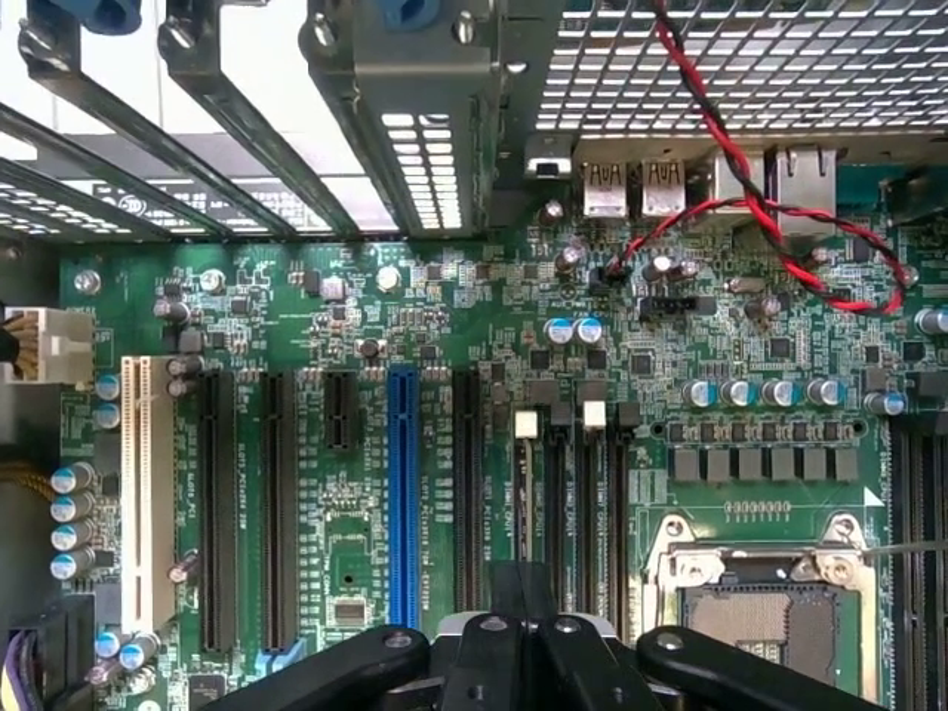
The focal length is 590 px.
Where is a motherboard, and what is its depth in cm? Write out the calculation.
Pixel: (320, 430)
Endpoints: (61, 443), (891, 436)
Size in the image = √((891 − 61)² + (443 − 436)²) = 830 px
Physical size ≈ 27.6 cm
Depth = focal length × physical size / size in the image = 590 × 27.6 / 830 = 19.6 cm
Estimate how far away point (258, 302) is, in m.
0.194
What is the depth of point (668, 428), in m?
0.192
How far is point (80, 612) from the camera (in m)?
0.186
